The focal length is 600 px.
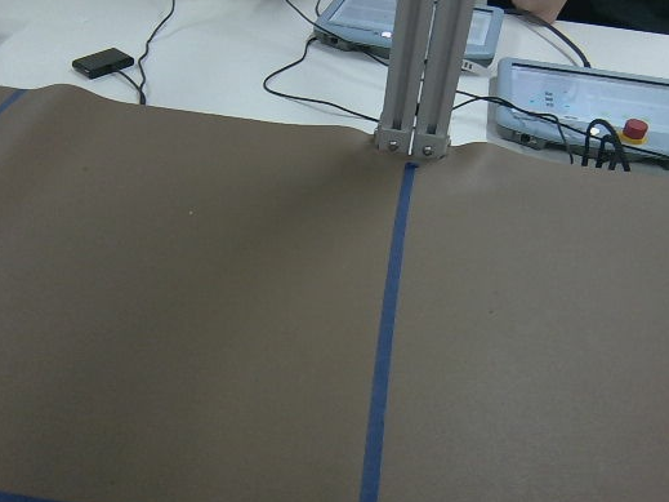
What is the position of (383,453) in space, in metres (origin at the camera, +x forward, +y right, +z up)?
(0.343, 0.028, -0.118)

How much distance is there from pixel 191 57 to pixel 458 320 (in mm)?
701

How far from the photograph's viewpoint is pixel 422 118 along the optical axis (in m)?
0.54

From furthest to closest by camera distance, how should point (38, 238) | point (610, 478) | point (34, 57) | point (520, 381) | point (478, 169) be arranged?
point (34, 57) > point (478, 169) > point (38, 238) > point (520, 381) > point (610, 478)

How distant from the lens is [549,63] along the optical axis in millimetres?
927

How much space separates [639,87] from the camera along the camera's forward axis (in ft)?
2.90

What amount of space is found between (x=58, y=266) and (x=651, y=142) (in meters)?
0.70

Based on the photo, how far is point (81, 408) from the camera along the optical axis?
358mm

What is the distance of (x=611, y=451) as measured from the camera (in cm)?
35.0

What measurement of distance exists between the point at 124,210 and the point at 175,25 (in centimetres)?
64.4

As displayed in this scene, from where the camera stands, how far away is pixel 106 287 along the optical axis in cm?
43.2

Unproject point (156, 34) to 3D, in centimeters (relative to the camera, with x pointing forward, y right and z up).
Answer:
(100.0, -28.8, 35.2)

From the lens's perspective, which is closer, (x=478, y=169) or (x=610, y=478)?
(x=610, y=478)

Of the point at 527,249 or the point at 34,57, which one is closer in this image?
the point at 527,249

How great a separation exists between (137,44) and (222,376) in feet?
2.47

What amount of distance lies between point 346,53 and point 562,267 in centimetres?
63.8

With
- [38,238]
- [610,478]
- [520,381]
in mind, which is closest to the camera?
[610,478]

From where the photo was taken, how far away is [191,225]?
485 mm

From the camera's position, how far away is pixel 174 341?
39.8cm

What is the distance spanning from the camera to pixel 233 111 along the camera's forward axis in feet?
2.74

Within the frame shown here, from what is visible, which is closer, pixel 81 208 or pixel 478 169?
pixel 81 208

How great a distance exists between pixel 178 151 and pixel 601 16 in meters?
1.10

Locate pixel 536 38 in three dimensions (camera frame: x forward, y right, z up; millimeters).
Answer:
(1078, 366, 384)
